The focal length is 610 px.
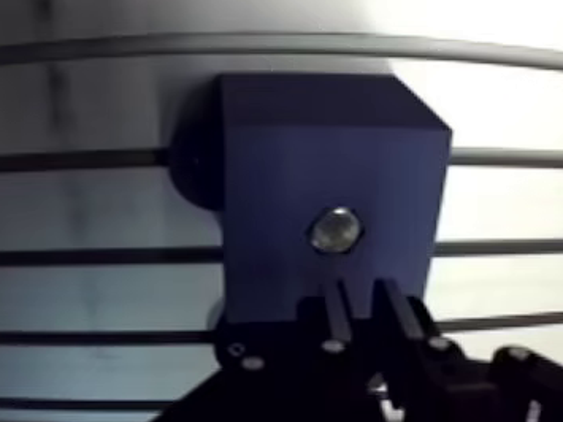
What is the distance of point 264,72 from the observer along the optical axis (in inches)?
9.65

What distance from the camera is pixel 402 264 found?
0.215m

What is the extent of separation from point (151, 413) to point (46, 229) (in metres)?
0.130

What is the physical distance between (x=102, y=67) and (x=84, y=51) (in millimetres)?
12

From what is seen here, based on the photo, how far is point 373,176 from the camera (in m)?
0.199

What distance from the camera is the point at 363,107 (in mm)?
212

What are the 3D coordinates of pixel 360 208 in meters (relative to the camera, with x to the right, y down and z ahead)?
(0.026, -0.001, 0.203)

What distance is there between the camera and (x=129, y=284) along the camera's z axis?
29.0 centimetres

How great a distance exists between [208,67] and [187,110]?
0.067 feet

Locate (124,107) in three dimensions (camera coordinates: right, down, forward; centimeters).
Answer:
(-6.6, -4.4, 24.8)

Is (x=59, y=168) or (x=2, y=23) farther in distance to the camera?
(x=59, y=168)

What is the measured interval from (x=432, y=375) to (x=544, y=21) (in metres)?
0.194

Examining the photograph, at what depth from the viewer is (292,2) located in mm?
236

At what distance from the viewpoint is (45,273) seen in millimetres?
282

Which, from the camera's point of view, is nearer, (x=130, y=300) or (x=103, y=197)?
(x=103, y=197)

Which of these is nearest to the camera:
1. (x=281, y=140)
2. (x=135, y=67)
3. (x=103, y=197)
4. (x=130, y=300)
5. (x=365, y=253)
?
(x=281, y=140)

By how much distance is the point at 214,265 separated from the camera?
0.951 feet

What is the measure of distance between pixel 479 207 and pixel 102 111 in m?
0.183

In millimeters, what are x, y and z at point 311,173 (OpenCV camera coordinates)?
(10, -12, 196)

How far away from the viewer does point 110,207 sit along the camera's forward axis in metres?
0.269

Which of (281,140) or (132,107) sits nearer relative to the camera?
(281,140)

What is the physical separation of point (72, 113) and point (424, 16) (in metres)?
0.154

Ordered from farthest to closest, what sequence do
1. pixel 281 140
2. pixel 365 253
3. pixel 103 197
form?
1. pixel 103 197
2. pixel 365 253
3. pixel 281 140
